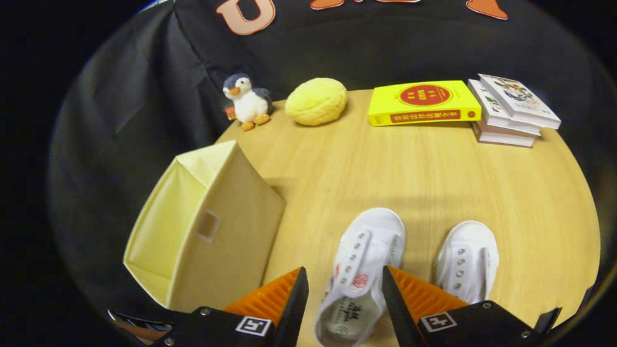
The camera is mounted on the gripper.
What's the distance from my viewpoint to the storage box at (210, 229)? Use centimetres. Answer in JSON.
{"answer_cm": 21.0}
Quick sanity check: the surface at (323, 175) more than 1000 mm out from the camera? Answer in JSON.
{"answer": false}
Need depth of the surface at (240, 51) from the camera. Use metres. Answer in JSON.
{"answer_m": 0.713}
